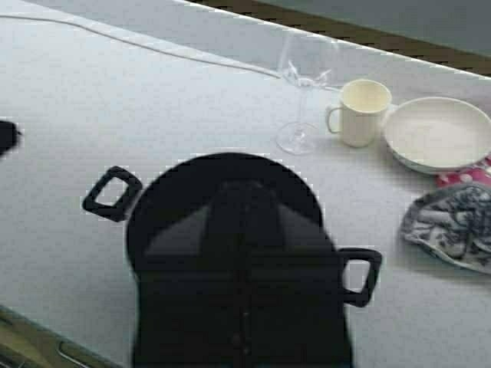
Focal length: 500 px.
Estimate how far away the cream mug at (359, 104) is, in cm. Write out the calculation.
Physical size ≈ 9.9 cm
Endpoints: (343, 141), (370, 81)
Apparent size = √((370 − 343)² + (141 − 81)²) = 66 px
Depth = focal length × physical size ÷ apparent size = 500 × 9.9 ÷ 66 = 75.0 cm
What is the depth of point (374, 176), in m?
0.735
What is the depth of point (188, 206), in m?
0.665
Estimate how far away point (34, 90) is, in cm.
86.6
